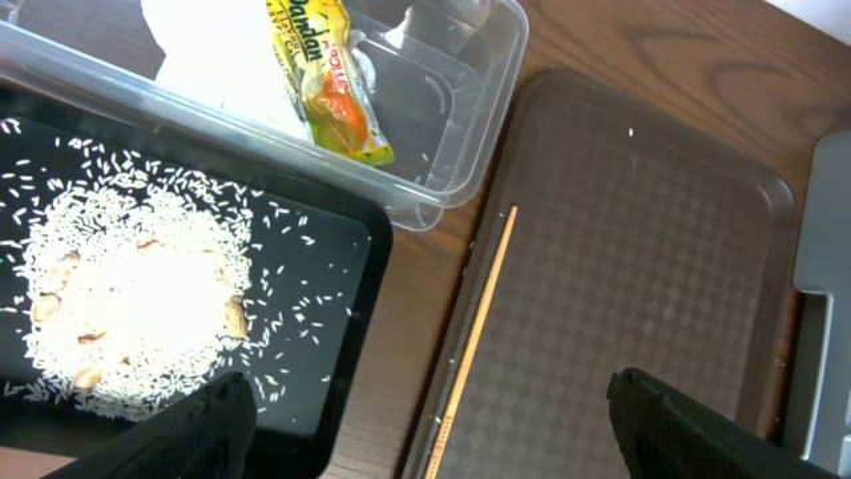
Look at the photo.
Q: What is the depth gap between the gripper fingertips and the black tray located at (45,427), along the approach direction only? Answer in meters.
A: Around 0.113 meters
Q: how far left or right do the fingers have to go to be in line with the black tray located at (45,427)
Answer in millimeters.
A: Left by 233 millimeters
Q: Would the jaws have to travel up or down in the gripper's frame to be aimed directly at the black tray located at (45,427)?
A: Down
